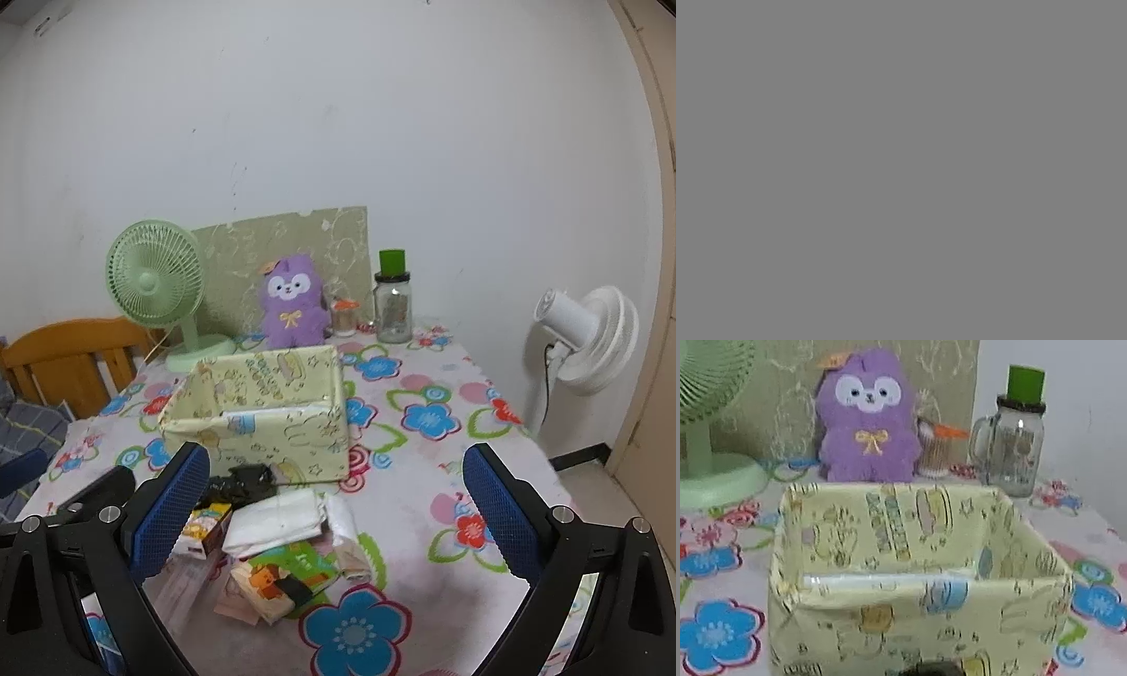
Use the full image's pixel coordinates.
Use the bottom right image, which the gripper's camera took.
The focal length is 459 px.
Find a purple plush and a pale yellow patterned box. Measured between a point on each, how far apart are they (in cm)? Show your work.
Purple plush: at (869, 417), depth ≈ 60.4 cm
Pale yellow patterned box: at (914, 630), depth ≈ 28.4 cm
Difference in the image plane ≈ 23.9 cm
Depth difference = 60.4 − 28.4 = 32.0 cm
Distance = √(difference in the image plane² + depth difference²) = √(23.9² + 32.0²) = 39.9 cm
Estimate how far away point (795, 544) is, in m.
0.374
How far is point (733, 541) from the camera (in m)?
0.504
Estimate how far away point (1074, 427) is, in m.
0.747
